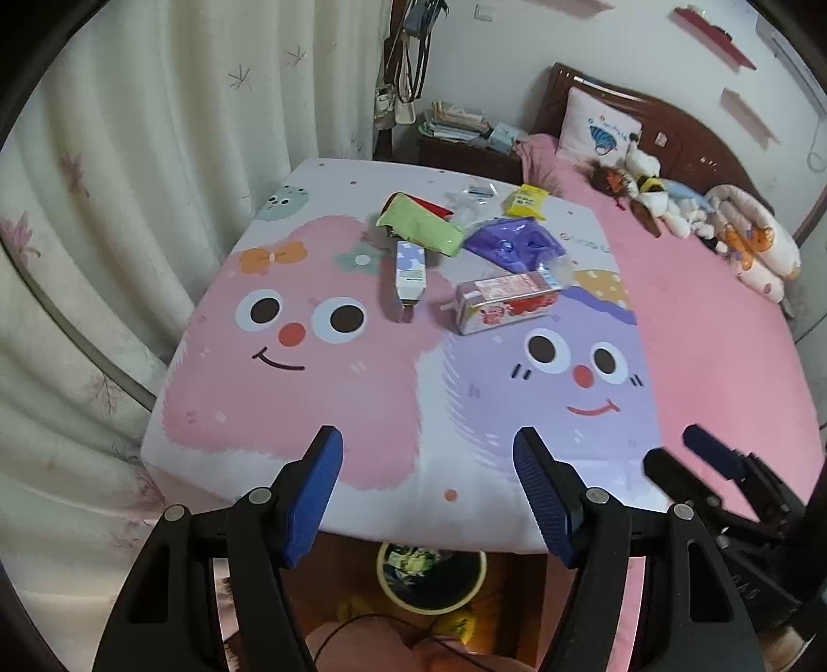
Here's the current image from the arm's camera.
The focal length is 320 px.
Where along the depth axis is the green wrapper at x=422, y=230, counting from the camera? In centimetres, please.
Looking through the camera, the green wrapper at x=422, y=230 is about 42.1 cm away.
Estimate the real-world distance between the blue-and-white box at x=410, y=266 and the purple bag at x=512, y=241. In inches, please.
The distance of the blue-and-white box at x=410, y=266 from the purple bag at x=512, y=241 is about 6.6 in.
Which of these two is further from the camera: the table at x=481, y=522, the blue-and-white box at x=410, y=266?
Comparing the table at x=481, y=522 with the blue-and-white box at x=410, y=266, the object at greater depth is the blue-and-white box.
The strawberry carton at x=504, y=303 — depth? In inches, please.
The strawberry carton at x=504, y=303 sits 14.8 in from the camera.
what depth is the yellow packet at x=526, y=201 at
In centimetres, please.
The distance from the camera to the yellow packet at x=526, y=201 is 53.8 cm.
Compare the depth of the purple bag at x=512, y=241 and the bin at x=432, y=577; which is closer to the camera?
Of the purple bag at x=512, y=241 and the bin at x=432, y=577, nearest the camera position is the purple bag.
